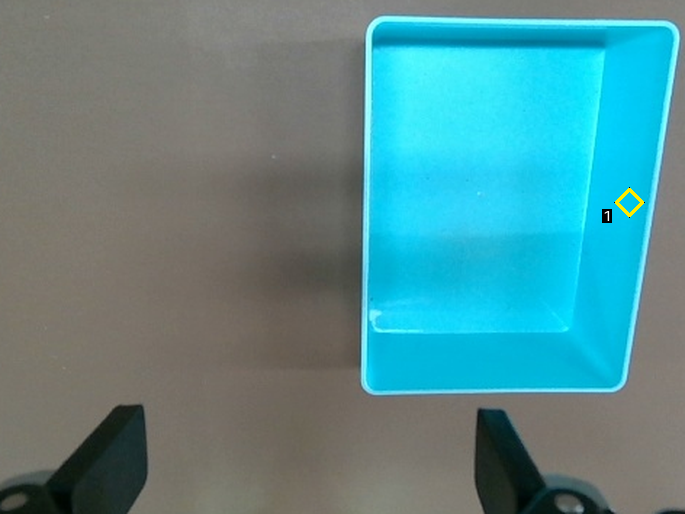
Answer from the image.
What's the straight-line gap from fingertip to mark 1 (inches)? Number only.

16.4

